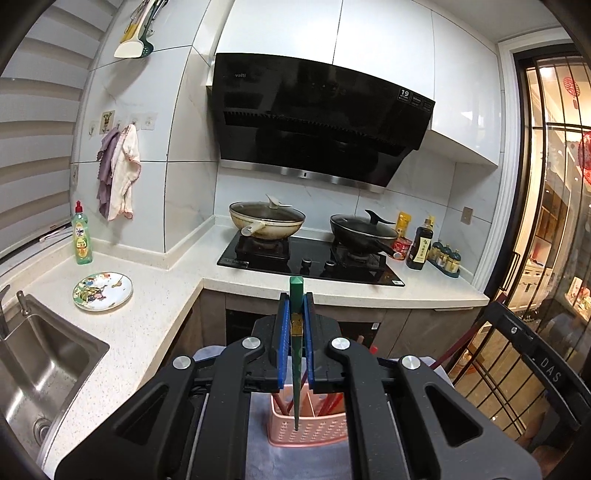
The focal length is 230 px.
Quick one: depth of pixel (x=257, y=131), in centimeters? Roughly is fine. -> 94 cm, roughly.
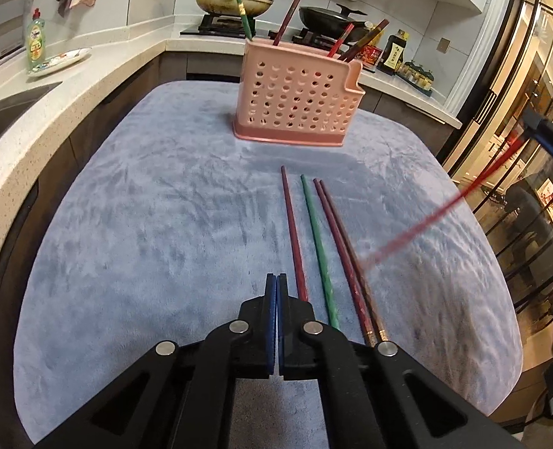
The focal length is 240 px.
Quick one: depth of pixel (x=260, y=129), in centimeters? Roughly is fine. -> 33 cm, roughly.
